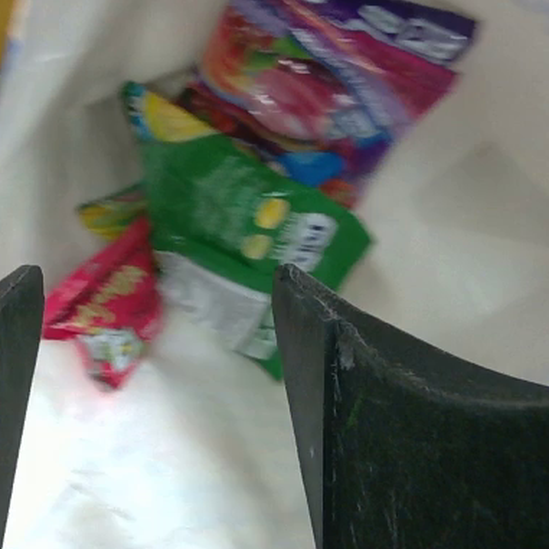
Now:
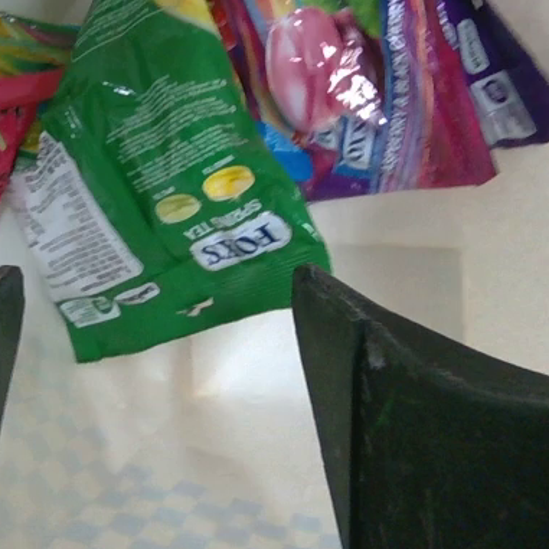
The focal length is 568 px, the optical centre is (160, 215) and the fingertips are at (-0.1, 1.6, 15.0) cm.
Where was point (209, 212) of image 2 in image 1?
[274, 236]
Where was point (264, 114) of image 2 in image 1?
[284, 146]
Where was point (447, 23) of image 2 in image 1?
[347, 18]
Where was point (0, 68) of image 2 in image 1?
[115, 231]
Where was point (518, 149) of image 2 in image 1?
[465, 55]
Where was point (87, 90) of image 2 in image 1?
[164, 213]
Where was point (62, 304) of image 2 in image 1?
[240, 348]
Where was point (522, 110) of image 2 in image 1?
[447, 32]
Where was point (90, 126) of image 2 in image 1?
[180, 231]
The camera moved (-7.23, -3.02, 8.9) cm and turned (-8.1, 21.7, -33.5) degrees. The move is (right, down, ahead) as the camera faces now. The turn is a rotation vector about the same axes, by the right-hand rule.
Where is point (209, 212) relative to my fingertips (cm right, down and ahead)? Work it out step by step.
Match in image 1: (274, 236)
Lens distortion: small
Corrected for the turn = (274, 236) rotated by (8.1, -21.7, 33.5) degrees = (61, 157)
Parallax in x = 61 - 209 = -148 px
Pixels from centre = 61 - 160 = -99 px
Depth = (focal length × move right - pixels from centre × move ahead) / parallax = (568 × (-7.23) - (-99) × 8.9) / (-148) = (-4106.64 - (-881.1)) / (-148) = -3225.54 / (-148) = 21.8 cm
Right of the camera = (x - centre x) × depth / focal length = (209 - 160) × 21.8 / 568 = 1.9 cm
Down from the camera = (y - centre y) × depth / focal length = (212 - 215) × 21.8 / 568 = -0.1 cm
From the fingertips = (right, down, depth) - fingertips = (1.9, -0.1, 21.8) - (-0.1, 1.6, 15.0) = (2.0, -1.7, 6.8) cm
Would closing now pinch that exact spot? no
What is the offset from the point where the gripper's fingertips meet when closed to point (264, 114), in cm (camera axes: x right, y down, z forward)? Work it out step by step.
Match in image 1: (284, 146)
Lens distortion: small
Corrected for the turn = (284, 146) rotated by (8.1, -21.7, 33.5) degrees = (119, 88)
Parallax in x = 119 - 264 = -145 px
Pixels from centre = 119 - 160 = -41 px
Depth = (focal length × move right - pixels from centre × move ahead) / parallax = (568 × (-7.23) - (-41) × 8.9) / (-145) = (-4106.64 - (-364.9)) / (-145) = -3741.74 / (-145) = 25.8 cm
Right of the camera = (x - centre x) × depth / focal length = (264 - 160) × 25.8 / 568 = 4.7 cm
Down from the camera = (y - centre y) × depth / focal length = (114 - 215) × 25.8 / 568 = -4.6 cm
From the fingertips = (right, down, depth) - fingertips = (4.7, -4.6, 25.8) - (-0.1, 1.6, 15.0) = (4.8, -6.2, 10.8) cm
Would closing now pinch that exact spot? no
